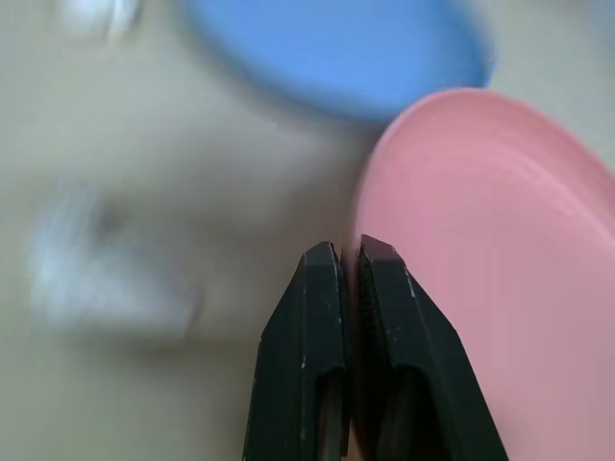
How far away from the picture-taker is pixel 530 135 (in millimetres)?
180

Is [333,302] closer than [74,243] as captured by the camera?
Yes

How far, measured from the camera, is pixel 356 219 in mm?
92

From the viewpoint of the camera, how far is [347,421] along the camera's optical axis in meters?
0.062

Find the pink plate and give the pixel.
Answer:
[480,250]

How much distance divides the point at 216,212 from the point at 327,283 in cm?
8.7

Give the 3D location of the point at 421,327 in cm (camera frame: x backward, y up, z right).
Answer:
(-6.4, -1.7, 2.0)

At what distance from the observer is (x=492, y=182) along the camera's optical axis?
17.0 centimetres

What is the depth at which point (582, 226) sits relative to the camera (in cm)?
18.6

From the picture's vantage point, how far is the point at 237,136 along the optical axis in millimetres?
172

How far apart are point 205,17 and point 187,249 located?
0.381 ft

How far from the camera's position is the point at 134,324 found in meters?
0.116

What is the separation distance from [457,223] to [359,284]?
0.086 meters

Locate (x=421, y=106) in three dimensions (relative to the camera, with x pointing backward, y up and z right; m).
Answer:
(-0.143, 0.047, 0.045)

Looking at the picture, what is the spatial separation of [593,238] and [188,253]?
19.3cm

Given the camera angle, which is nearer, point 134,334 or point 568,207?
point 134,334

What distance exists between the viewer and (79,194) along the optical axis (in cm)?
13.4

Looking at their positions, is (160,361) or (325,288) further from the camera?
(160,361)
